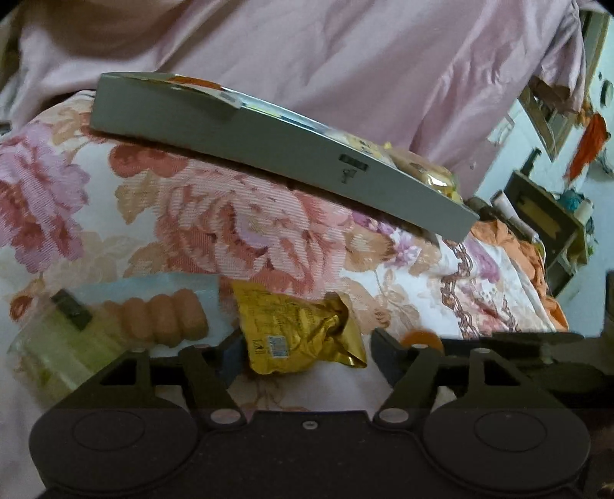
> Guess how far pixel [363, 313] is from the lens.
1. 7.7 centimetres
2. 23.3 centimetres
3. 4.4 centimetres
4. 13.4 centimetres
2
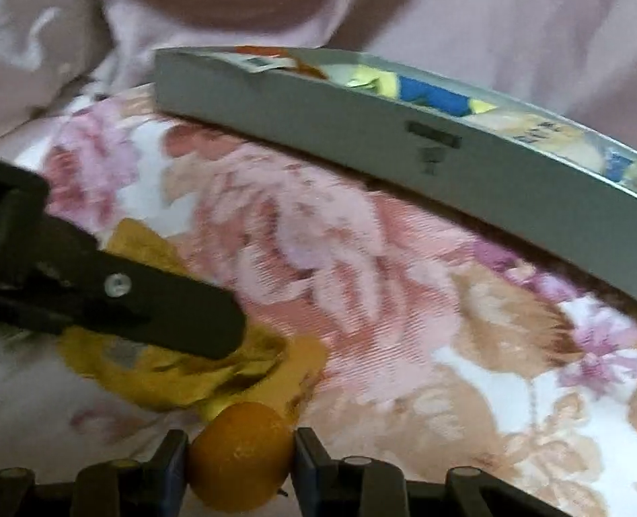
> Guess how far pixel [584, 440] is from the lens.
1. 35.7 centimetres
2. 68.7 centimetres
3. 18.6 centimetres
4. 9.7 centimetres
3
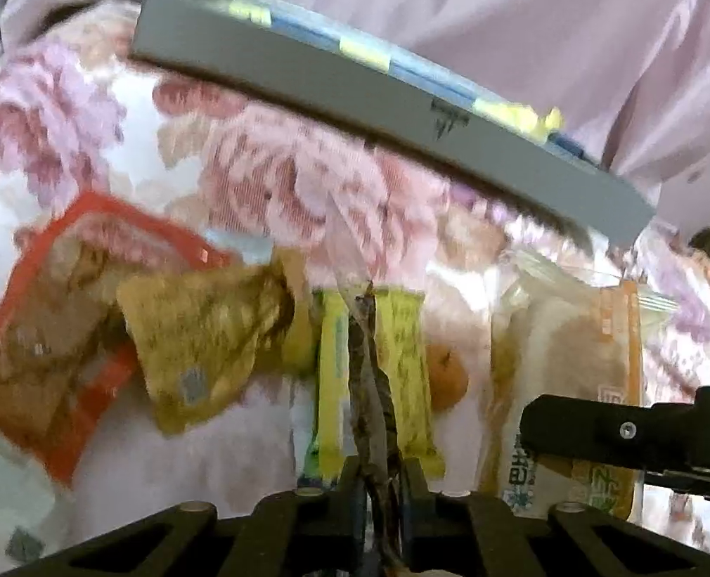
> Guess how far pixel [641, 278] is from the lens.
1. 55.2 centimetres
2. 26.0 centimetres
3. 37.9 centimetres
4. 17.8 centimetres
3
